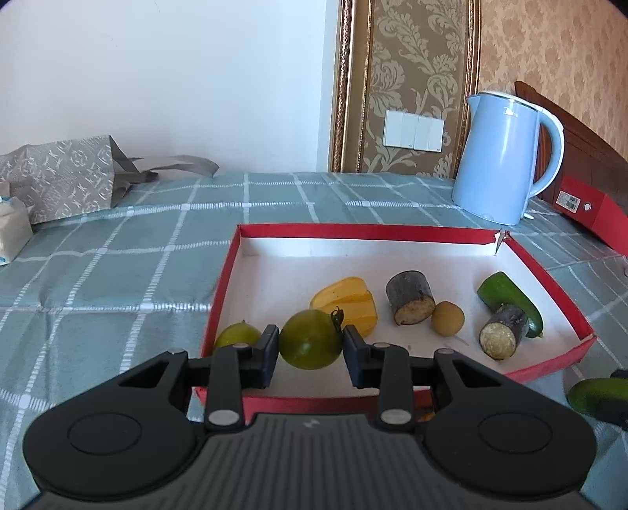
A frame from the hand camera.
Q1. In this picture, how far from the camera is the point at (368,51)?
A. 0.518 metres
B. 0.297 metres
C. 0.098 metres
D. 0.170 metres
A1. A

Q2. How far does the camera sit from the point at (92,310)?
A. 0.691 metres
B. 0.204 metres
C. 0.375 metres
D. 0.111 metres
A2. B

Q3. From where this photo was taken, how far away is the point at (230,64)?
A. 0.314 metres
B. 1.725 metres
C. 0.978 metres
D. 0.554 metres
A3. D

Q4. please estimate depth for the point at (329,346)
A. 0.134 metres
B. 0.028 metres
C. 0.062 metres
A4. A

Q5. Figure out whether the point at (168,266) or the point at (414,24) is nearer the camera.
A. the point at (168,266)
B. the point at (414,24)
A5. A

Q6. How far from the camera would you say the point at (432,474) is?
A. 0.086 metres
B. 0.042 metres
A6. B

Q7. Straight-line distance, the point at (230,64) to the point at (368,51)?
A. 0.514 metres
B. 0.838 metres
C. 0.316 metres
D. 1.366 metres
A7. C

